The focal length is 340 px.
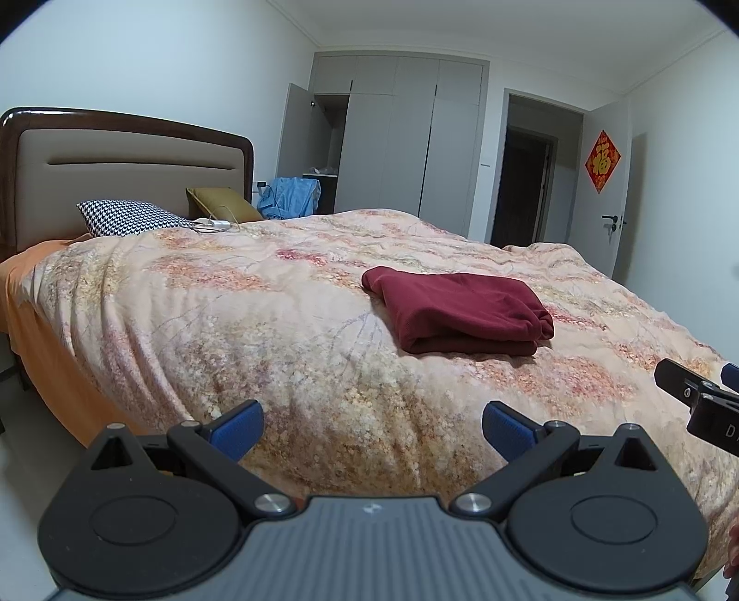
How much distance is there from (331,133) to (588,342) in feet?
12.70

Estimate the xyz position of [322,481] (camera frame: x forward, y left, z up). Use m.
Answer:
(0.310, 0.051, -0.160)

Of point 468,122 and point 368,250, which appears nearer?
point 368,250

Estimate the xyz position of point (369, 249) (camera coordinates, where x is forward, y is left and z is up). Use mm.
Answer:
(999, 15, 203)

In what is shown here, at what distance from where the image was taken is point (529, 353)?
425mm

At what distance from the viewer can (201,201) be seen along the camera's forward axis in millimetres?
1615

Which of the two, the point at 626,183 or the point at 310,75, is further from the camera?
the point at 310,75

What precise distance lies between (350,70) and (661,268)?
3.33 metres

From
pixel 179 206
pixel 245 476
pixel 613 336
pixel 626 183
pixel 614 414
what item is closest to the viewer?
pixel 245 476

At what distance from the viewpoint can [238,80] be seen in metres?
1.97

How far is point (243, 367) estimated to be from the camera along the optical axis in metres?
0.36

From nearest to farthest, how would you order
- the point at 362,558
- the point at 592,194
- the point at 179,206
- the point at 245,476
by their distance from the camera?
1. the point at 362,558
2. the point at 245,476
3. the point at 179,206
4. the point at 592,194

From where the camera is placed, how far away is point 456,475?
0.923 ft

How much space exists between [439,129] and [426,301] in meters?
3.02

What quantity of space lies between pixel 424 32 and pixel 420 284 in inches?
133.88

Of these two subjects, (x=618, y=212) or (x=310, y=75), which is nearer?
(x=618, y=212)

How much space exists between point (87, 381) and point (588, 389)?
0.69 m

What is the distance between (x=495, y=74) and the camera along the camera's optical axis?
2522mm

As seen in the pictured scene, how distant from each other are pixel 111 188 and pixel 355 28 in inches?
113.91

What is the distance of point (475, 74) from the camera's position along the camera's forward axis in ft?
8.43

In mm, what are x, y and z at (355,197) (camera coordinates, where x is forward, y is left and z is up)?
(3186, 182, 1168)

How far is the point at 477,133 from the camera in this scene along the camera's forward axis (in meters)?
2.76

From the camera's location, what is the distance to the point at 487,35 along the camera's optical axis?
2267mm
